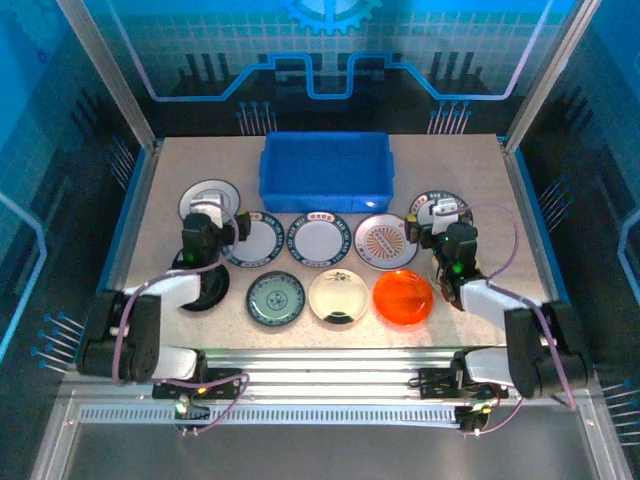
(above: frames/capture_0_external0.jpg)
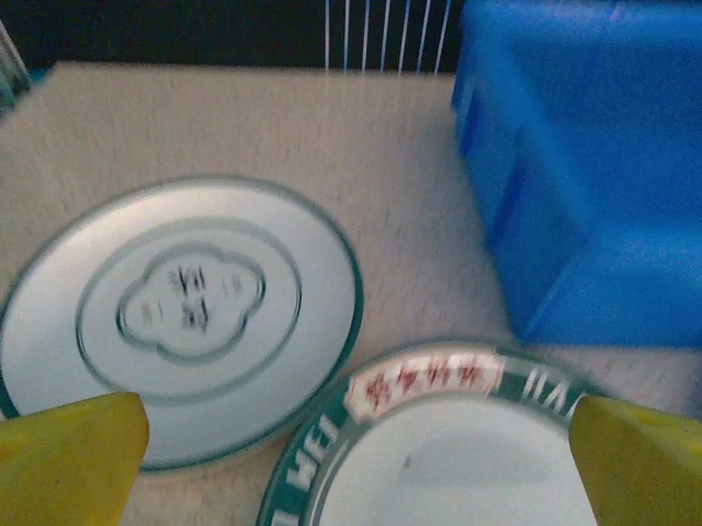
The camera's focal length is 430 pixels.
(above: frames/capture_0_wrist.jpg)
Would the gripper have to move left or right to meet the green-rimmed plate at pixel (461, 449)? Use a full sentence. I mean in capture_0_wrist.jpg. The side of the gripper that the green-rimmed plate at pixel (461, 449) is on is the right.
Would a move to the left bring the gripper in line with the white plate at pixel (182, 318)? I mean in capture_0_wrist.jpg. yep
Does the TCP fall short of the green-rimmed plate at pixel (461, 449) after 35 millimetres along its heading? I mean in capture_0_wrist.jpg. yep
